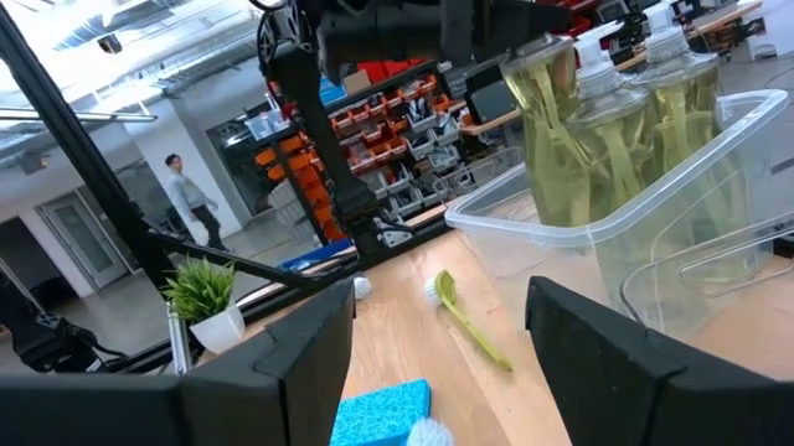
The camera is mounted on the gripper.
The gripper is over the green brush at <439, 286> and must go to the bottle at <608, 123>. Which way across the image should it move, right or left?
right
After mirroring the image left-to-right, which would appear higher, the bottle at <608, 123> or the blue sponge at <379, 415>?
the bottle
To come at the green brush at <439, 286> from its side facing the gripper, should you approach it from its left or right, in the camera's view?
left
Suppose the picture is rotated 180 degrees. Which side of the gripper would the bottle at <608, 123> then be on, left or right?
left
